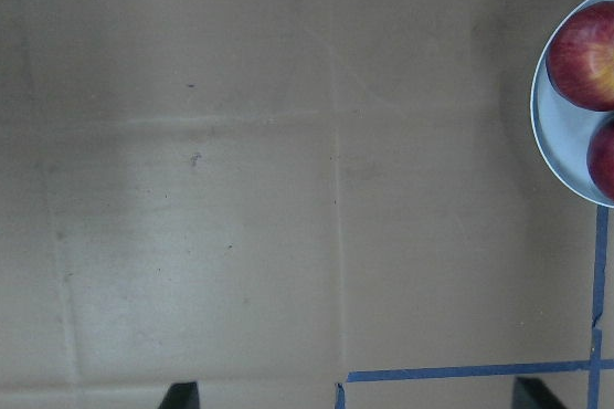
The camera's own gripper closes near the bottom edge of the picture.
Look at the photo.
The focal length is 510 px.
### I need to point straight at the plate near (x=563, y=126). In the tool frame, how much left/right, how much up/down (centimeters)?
The gripper should go 19.6 cm to the right and 9.8 cm up.

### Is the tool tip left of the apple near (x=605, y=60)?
yes

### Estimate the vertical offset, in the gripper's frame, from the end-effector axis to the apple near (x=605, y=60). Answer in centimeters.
Shift 14.0 cm up.

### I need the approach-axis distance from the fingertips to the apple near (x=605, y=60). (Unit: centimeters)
Around 21.6 cm to go.

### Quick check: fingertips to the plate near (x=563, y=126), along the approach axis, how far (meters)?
The plate near (x=563, y=126) is 0.287 m ahead.

